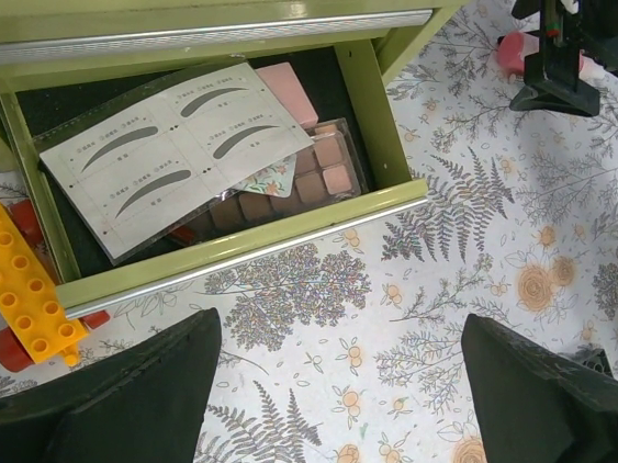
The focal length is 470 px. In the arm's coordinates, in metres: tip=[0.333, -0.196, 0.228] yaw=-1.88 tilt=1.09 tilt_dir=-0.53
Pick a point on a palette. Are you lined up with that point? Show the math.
Palette: at (322, 170)
Where the gripper would land if it went straight down: (234, 340)
Offset right in the picture ≈ 0.052 m
Offset up in the picture ≈ 0.123 m
Picture right, in the arm's axes = (cos(yaw), sin(yaw)) = (cos(-1.88), sin(-1.88)) = (-0.304, -0.953)
Picture up, in the arm's axes = (-sin(yaw), cos(yaw)) = (0.953, -0.304)
Move = offset right · picture right + offset up · picture up = 0.052 · (-0.304, -0.953) + 0.123 · (0.953, -0.304) = (0.101, -0.087) m
Goal = tip + move = (0.333, -0.196) + (0.101, -0.087) = (0.434, -0.283) m
Length of the move = √(0.101² + (-0.087)²) = 0.133 m
Lined up (within 0.02 m)? 0.133 ≥ 0.02, so no
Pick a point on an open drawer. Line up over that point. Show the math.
Open drawer: at (244, 247)
Where the gripper would land if it went straight down: (234, 340)
Offset right in the picture ≈ -0.007 m (measured parallel to the ground, though from here the point appears right of the landing spot)
Offset up in the picture ≈ 0.054 m
Picture right, in the arm's axes = (cos(yaw), sin(yaw)) = (cos(-1.88), sin(-1.88)) = (-0.304, -0.953)
Picture up, in the arm's axes = (-sin(yaw), cos(yaw)) = (0.953, -0.304)
Move = offset right · picture right + offset up · picture up = -0.007 · (-0.304, -0.953) + 0.054 · (0.953, -0.304) = (0.054, -0.010) m
Goal = tip + move = (0.333, -0.196) + (0.054, -0.010) = (0.387, -0.206) m
Length of the move = √(0.054² + (-0.010)²) = 0.055 m
Lined up already (within 0.02 m)? 0.055 ≥ 0.02, so no
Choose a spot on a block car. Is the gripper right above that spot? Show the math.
Block car: at (7, 280)
Where the gripper would land if it went straight down: (234, 340)
Offset right in the picture ≈ -0.137 m
Offset up in the picture ≈ 0.033 m
Picture right, in the arm's axes = (cos(yaw), sin(yaw)) = (cos(-1.88), sin(-1.88)) = (-0.304, -0.953)
Picture up, in the arm's axes = (-sin(yaw), cos(yaw)) = (0.953, -0.304)
Move = offset right · picture right + offset up · picture up = -0.137 · (-0.304, -0.953) + 0.033 · (0.953, -0.304) = (0.073, 0.121) m
Goal = tip + move = (0.333, -0.196) + (0.073, 0.121) = (0.406, -0.075) m
Length of the move = √(0.073² + 0.121²) = 0.141 m
Lined up (within 0.02 m)? 0.141 ≥ 0.02, so no
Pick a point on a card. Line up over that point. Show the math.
Card: at (171, 137)
Where the gripper would land if it went straight down: (234, 340)
Offset right in the picture ≈ -0.052 m
Offset up in the picture ≈ 0.126 m
Picture right, in the arm's axes = (cos(yaw), sin(yaw)) = (cos(-1.88), sin(-1.88)) = (-0.304, -0.953)
Picture up, in the arm's axes = (-sin(yaw), cos(yaw)) = (0.953, -0.304)
Move = offset right · picture right + offset up · picture up = -0.052 · (-0.304, -0.953) + 0.126 · (0.953, -0.304) = (0.136, 0.011) m
Goal = tip + move = (0.333, -0.196) + (0.136, 0.011) = (0.469, -0.185) m
Length of the move = √(0.136² + 0.011²) = 0.136 m
Lined up already (within 0.02 m)? 0.136 ≥ 0.02, so no
